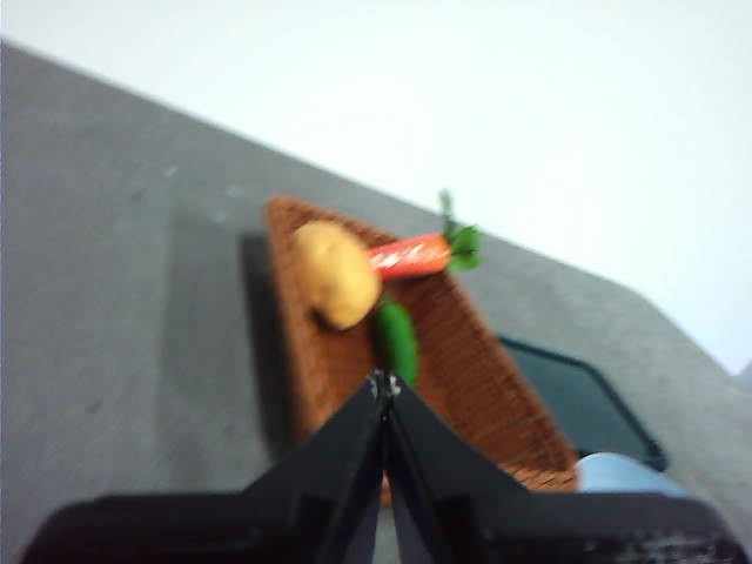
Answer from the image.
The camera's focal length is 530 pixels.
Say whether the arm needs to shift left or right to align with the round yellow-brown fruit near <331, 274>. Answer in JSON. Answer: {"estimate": "left"}
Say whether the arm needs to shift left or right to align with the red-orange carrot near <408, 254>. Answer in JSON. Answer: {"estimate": "right"}
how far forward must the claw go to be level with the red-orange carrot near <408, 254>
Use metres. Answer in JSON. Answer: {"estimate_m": 0.363}
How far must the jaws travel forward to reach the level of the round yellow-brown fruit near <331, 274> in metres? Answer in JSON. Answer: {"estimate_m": 0.268}
